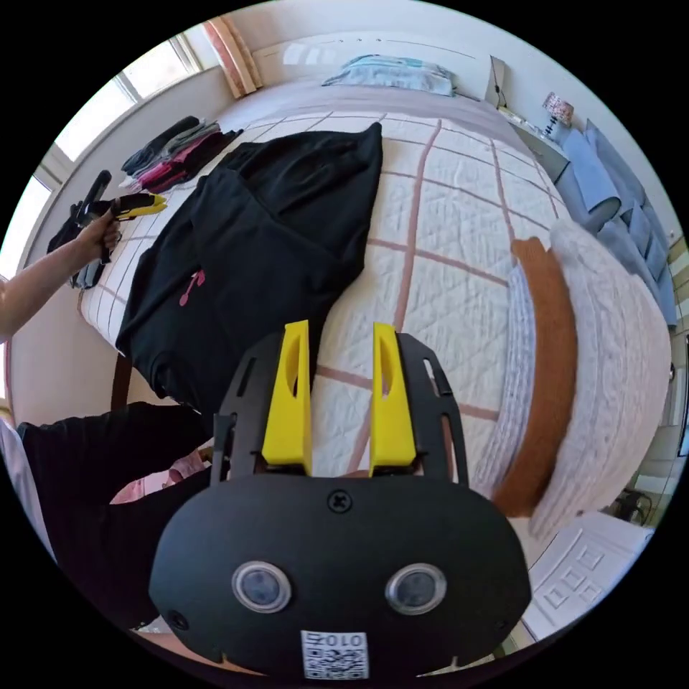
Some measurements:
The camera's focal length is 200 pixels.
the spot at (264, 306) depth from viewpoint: 0.24 m
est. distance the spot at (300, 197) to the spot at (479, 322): 0.33 m
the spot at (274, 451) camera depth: 0.06 m
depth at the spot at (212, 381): 0.24 m
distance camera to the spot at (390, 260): 0.24 m
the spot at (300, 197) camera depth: 0.27 m
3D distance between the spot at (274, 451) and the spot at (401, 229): 0.30 m
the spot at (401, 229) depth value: 0.25 m
